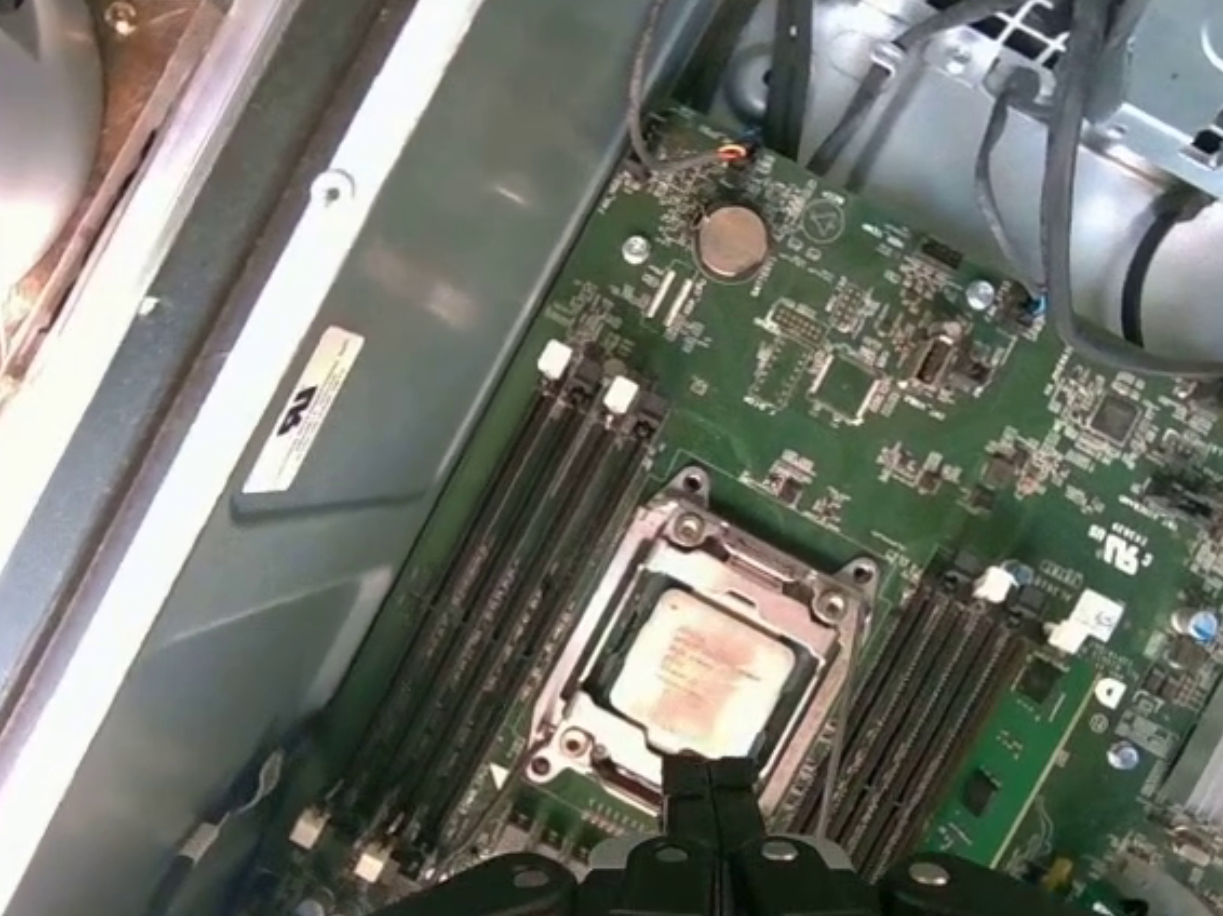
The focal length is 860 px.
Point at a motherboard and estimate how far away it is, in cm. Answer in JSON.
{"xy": [794, 504], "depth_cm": 25.0}
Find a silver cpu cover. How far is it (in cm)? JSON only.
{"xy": [711, 640], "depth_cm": 24.2}
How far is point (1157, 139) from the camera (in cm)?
17.1
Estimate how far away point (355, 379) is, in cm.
15.5
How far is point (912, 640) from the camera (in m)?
0.244
